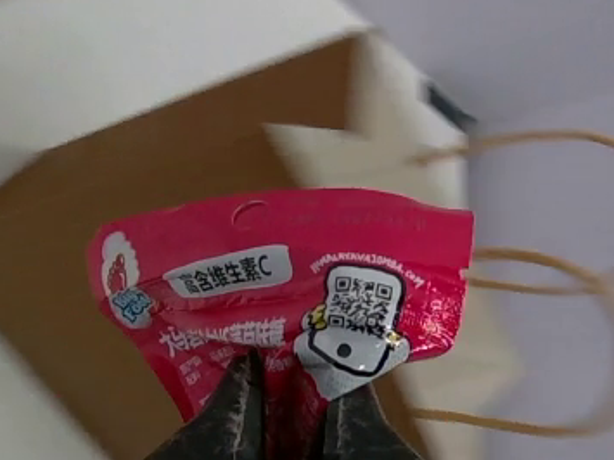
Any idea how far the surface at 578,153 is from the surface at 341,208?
34.4 in
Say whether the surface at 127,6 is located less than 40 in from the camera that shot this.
yes
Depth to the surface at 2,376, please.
16.6 in
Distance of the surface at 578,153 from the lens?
36.3 in
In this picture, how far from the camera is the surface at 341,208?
5.3 in
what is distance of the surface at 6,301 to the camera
15.1 in
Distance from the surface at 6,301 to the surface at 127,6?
10.7 in
